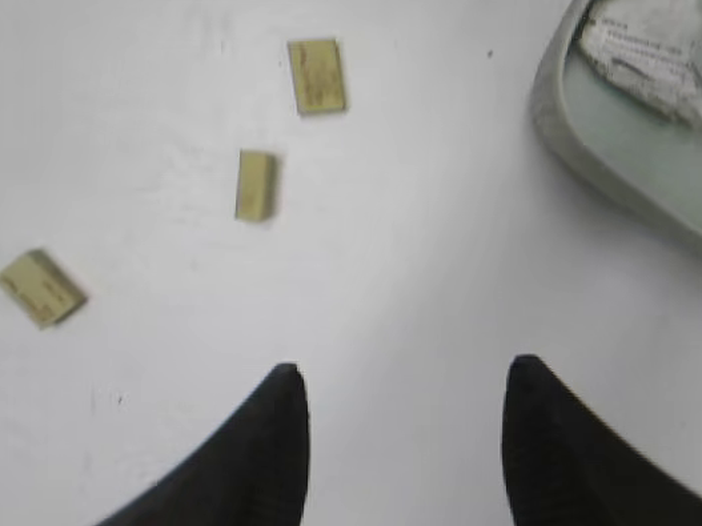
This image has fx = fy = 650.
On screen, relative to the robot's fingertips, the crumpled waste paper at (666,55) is higher.
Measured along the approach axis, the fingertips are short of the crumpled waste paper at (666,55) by 20 centimeters.
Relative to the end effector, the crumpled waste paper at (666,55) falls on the right.
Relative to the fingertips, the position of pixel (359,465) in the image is lower.
